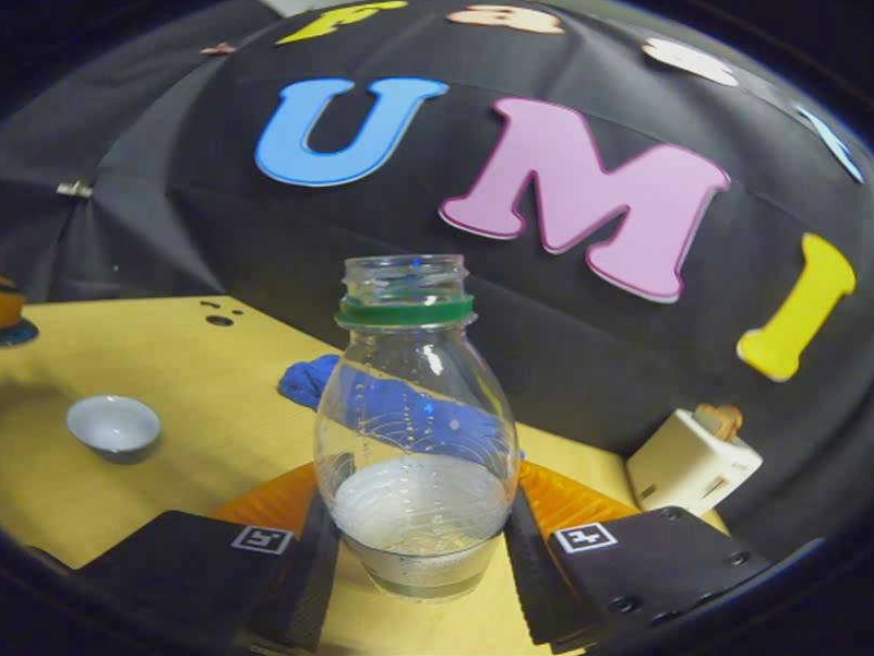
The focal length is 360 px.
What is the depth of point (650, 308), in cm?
42.6
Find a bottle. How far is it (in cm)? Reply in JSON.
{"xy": [414, 420], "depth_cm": 8.8}
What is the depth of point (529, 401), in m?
0.545
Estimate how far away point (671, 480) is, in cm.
38.3
